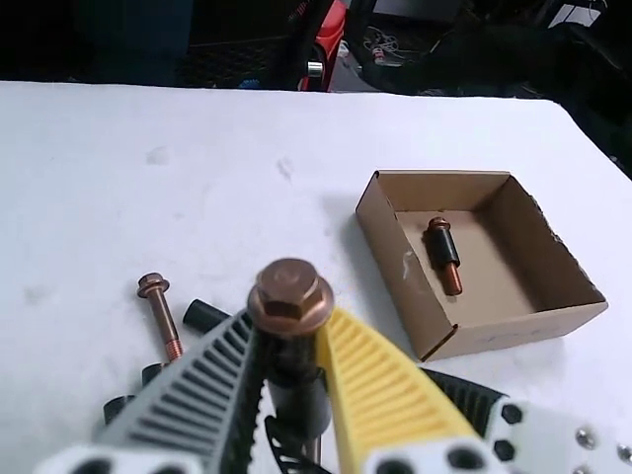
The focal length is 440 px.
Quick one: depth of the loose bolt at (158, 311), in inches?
11.1 inches.

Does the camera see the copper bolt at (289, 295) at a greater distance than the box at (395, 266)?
No.

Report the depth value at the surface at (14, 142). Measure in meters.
0.345 meters.

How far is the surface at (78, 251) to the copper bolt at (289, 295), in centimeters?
24.9 centimeters.

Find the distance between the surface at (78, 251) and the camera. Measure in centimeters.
30.3 centimeters.

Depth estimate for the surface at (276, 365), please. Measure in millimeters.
120 millimeters.

